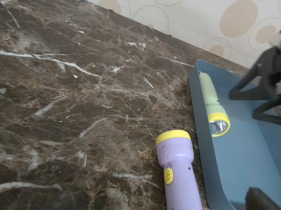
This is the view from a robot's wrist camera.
How far away from the fingertips is the lilac flashlight near (180, 187)? Answer in inches. Answer: 4.4 inches
